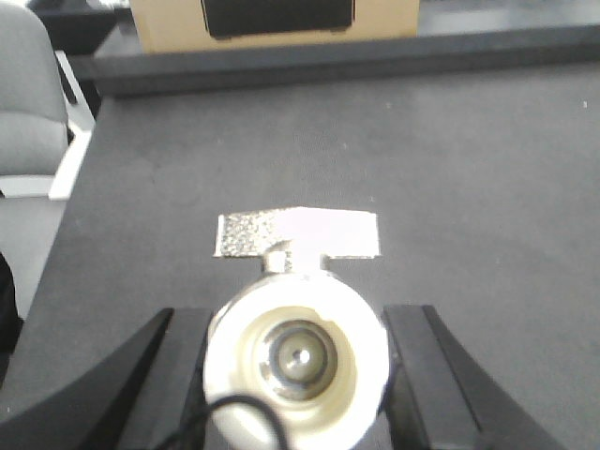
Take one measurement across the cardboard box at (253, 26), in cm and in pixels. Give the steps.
True size ≈ 45.7 cm
Opposite edges: (136, 26), (416, 26)
Size in pixels = 416 - 136 = 280 px
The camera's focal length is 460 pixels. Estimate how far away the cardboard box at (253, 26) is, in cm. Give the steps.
Depth = focal length * true size / size in pixels = 460 * 45.7 / 280 = 75.1 cm
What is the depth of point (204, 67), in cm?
79.6
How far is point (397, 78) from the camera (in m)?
0.83
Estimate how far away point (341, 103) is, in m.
0.79
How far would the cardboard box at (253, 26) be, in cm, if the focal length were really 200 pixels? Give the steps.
Depth = focal length * true size / size in pixels = 200 * 45.7 / 280 = 32.6 cm
